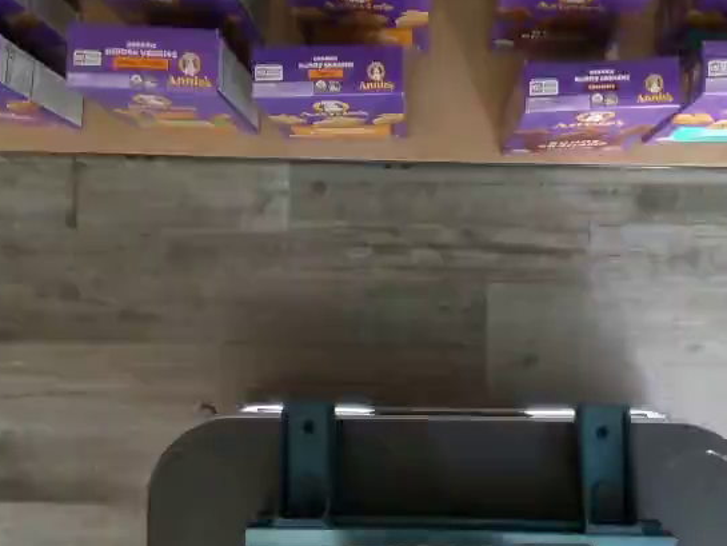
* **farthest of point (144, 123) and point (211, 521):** point (144, 123)
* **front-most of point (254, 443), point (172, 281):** point (254, 443)
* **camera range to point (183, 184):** 101.1 cm
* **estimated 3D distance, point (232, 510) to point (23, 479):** 47.7 cm
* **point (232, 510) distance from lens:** 66.5 cm
